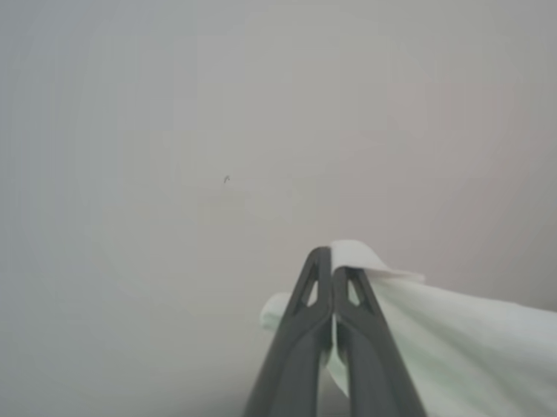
Which is more close to camera, the point at (529, 232) or the point at (105, 94)? Use a full sentence.
Of the point at (529, 232) and the point at (105, 94), the shallower in depth is the point at (105, 94).

Please report the distance between the lens and the point at (455, 49). (Unit: m) Use a full sentence.
The point at (455, 49) is at a depth of 0.344 metres.

Guess how far the point at (546, 68) is from the lens. (Unit: m) Use a full sentence.
The camera depth at the point at (546, 68) is 0.352 metres.

Please tell me the depth of the point at (464, 164) as seen from the camera. (Unit: m) Use a full sentence.
Judging by eye, the point at (464, 164) is 0.386 metres from the camera.

Checking: how far is the point at (251, 114) from my camera right now in m? Use a full sentence.
Along the camera's viewing axis, the point at (251, 114) is 0.357 metres out.

